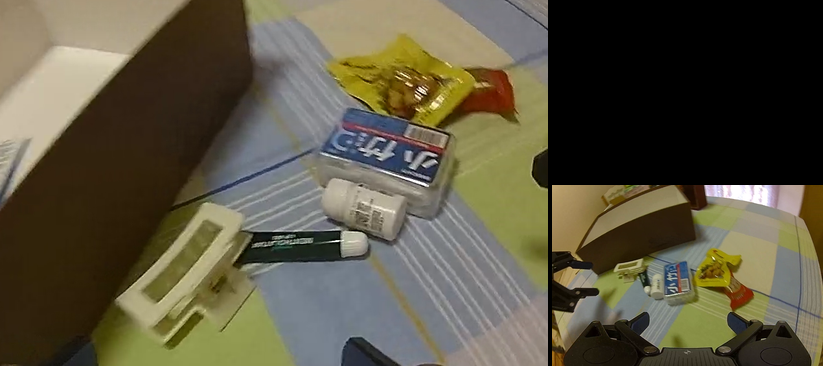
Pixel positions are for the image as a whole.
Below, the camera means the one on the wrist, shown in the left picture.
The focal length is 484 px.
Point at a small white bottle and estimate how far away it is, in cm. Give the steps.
Position in the image: (364, 209)
Edge pixels: (321, 197), (404, 221)
Size in the image = √((404 − 321)² + (221 − 197)²) = 86 px
Physical size ≈ 5.0 cm
Depth = focal length × physical size ÷ size in the image = 484 × 5.0 ÷ 86 = 28.1 cm
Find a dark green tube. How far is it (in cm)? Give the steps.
Position in the image: (299, 245)
Edge pixels: (243, 248), (368, 243)
Size in the image = √((368 − 243)² + (248 − 243)²) = 125 px
Physical size ≈ 7.4 cm
Depth = focal length × physical size ÷ size in the image = 484 × 7.4 ÷ 125 = 28.7 cm
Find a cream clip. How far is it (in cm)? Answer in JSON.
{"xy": [183, 278], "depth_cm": 25.9}
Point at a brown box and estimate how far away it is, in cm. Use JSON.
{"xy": [134, 125], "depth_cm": 25.8}
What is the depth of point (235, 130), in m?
0.356
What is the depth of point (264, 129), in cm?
35.0
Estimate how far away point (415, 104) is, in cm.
31.6
